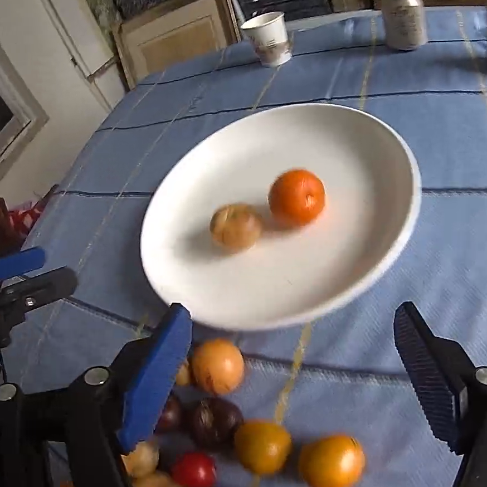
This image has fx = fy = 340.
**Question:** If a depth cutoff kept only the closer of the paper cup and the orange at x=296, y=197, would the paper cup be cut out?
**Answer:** yes

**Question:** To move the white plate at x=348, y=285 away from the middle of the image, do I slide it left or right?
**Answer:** right

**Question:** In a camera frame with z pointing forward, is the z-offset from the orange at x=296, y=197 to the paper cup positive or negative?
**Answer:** positive

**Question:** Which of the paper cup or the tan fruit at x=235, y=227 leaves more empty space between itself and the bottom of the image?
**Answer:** the paper cup

